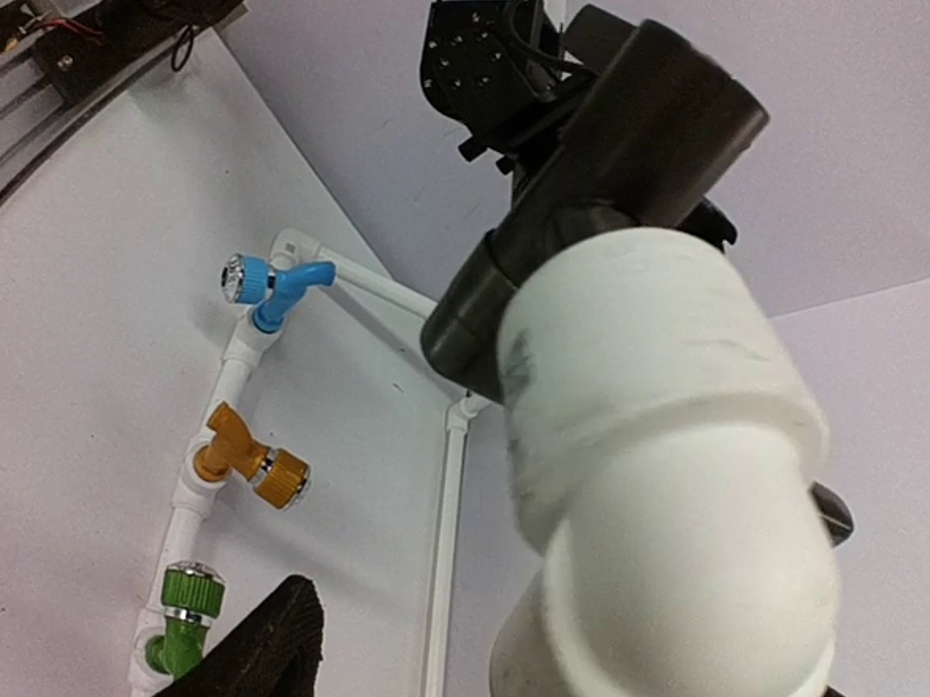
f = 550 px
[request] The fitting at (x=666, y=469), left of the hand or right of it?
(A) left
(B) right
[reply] B
